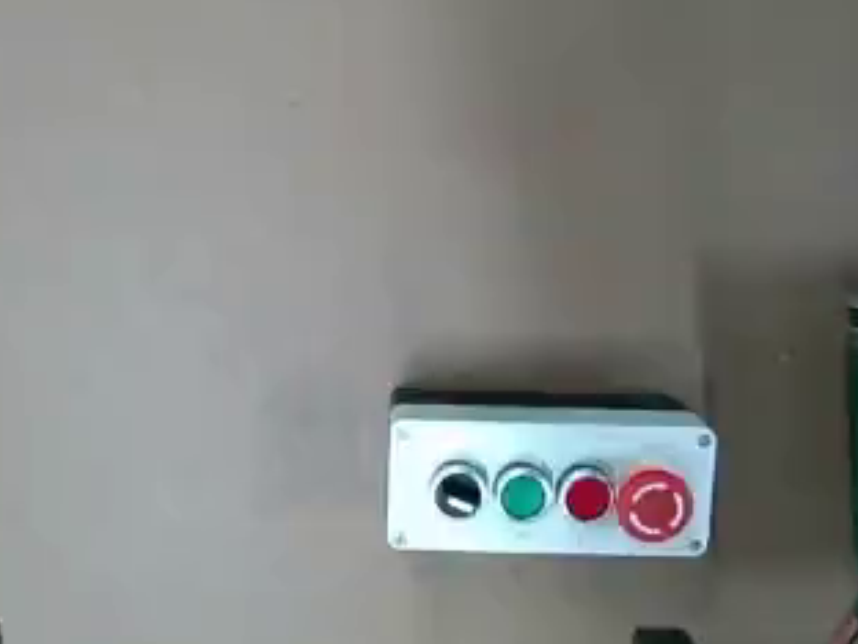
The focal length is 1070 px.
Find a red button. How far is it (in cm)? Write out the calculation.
Location: (655, 496)
Opposite edges: (620, 505), (691, 505)
Span in the image = 691 - 620 = 71 px
Actual span ≈ 3.6 cm
Depth = focal length * actual span / span in the image = 1070 * 3.6 / 71 = 54.3 cm
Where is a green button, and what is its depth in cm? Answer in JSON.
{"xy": [526, 491], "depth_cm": 54.9}
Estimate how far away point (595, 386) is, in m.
0.618
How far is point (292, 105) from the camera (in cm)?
59.3
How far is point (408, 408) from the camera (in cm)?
56.7
